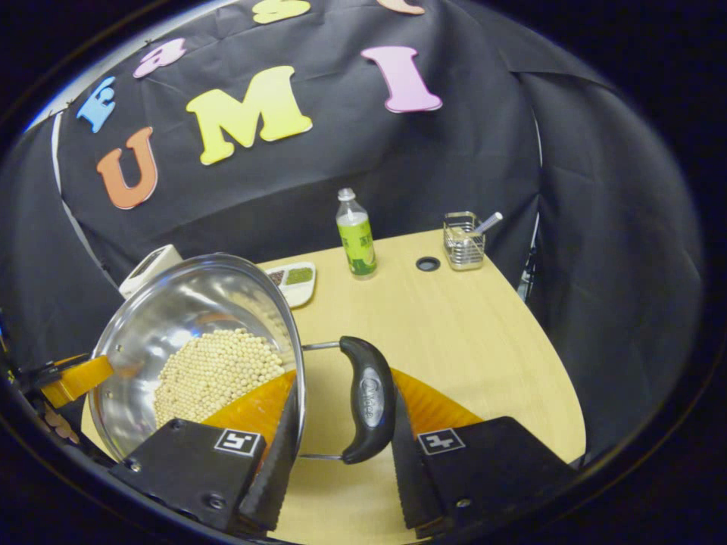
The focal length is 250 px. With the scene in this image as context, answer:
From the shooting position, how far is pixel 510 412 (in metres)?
0.233

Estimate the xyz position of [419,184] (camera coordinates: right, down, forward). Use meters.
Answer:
(0.182, -0.317, 0.720)

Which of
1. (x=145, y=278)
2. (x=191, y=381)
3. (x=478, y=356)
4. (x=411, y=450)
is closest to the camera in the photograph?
(x=411, y=450)

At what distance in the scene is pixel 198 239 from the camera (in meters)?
0.723

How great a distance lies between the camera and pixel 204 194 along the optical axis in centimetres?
63.9

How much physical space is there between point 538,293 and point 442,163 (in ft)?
2.390

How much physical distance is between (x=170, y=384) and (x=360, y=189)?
0.719 m

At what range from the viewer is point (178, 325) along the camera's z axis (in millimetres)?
227

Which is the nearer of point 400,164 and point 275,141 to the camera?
point 275,141

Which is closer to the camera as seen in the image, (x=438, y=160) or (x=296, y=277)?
(x=296, y=277)

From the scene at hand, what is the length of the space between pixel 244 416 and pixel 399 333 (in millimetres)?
343

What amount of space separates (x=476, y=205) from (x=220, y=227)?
892 mm

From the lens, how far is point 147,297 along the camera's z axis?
208 millimetres

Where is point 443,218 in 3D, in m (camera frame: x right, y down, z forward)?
(0.279, -0.211, 0.796)

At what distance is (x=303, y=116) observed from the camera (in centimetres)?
56.1

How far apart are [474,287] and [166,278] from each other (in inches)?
20.10

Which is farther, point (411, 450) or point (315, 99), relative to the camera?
point (315, 99)

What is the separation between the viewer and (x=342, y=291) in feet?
1.713

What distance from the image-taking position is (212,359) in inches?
7.92

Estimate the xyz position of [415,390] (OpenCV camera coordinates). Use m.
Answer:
(0.029, 0.069, 0.112)

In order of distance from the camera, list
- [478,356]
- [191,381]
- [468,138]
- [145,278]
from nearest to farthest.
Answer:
1. [191,381]
2. [478,356]
3. [145,278]
4. [468,138]

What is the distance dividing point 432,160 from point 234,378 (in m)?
0.788

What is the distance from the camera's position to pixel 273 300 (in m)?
0.171
